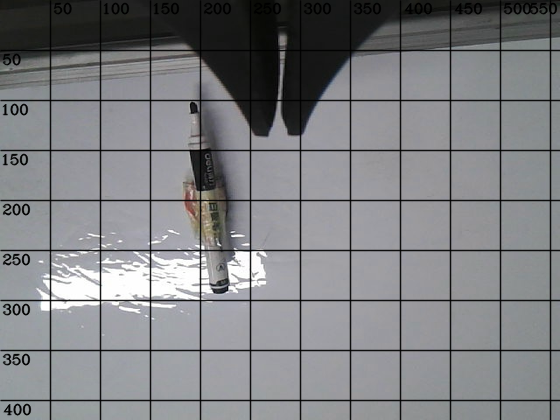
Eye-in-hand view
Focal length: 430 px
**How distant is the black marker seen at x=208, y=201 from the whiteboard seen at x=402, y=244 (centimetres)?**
15cm

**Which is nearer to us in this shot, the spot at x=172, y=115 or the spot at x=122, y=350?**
The spot at x=172, y=115

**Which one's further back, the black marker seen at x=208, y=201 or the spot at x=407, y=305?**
The spot at x=407, y=305

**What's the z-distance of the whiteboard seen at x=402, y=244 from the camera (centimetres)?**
34cm

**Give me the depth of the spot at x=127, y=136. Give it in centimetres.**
30cm

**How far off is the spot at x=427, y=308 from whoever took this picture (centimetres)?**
36cm

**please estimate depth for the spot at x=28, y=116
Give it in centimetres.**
30cm

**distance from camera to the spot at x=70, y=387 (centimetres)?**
39cm

